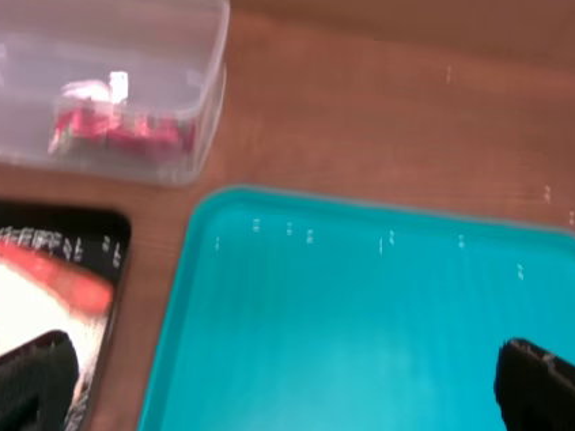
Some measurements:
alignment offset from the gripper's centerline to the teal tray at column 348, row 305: Right 5.3 cm / down 18.0 cm
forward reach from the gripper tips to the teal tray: 23.6 cm
